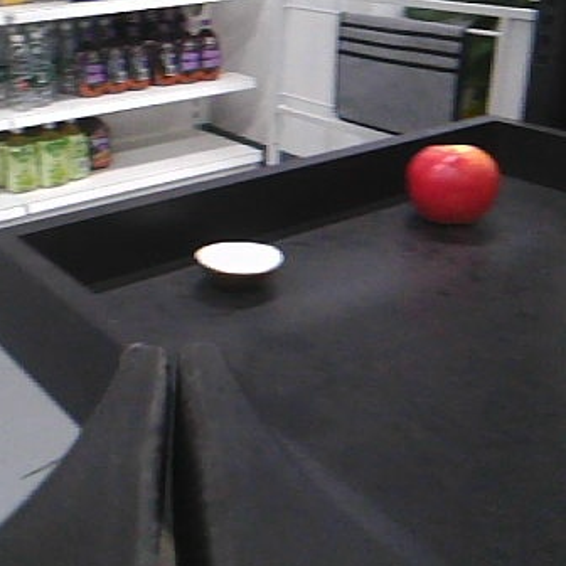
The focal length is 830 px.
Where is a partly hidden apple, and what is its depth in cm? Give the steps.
Position in the image: (453, 179)
Edge pixels: (453, 145), (453, 223)
Size in the image = 223 - 145 = 78 px
Actual size ≈ 8.5 cm
Depth = focal length * actual size / size in the image = 830 * 8.5 / 78 = 90.4 cm
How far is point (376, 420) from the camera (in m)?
0.59
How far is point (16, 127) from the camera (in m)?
2.47
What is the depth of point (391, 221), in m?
0.95
